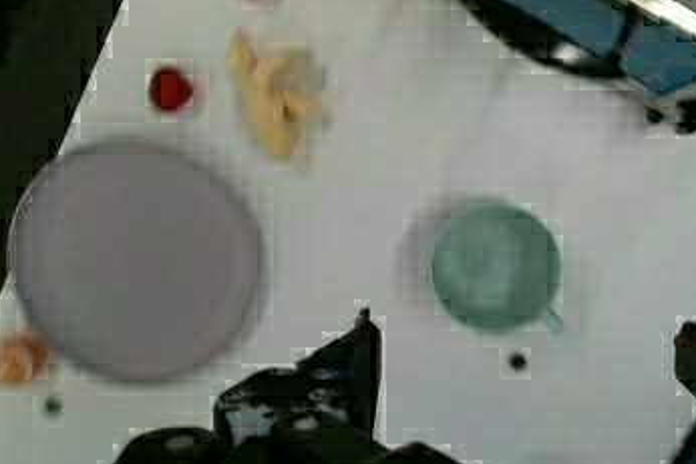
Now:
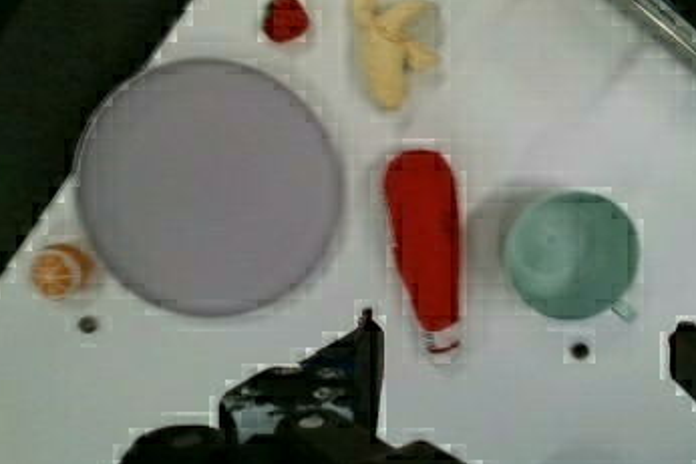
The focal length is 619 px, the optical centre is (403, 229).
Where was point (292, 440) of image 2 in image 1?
on the gripper
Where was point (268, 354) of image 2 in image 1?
hidden
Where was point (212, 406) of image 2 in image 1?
hidden
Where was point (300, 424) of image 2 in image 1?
on the gripper
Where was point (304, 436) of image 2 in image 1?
on the gripper
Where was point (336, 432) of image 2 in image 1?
on the gripper
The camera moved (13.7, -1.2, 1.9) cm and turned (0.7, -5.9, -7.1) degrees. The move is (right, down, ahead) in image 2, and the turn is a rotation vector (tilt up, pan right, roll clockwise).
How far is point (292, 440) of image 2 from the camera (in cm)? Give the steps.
In image 1: it moves with the camera, so can't triangulate
Depth ≈ 9.6 cm
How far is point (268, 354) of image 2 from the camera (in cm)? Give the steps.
In image 1: hidden, so can't triangulate
Depth ≈ 56.7 cm
